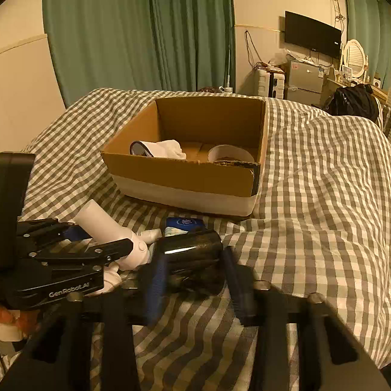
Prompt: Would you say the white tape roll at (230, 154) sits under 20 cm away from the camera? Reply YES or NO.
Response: NO

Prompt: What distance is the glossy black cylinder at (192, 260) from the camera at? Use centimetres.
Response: approximately 11.8 cm

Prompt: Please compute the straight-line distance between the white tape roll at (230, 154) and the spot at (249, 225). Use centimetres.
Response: approximately 15.0 cm

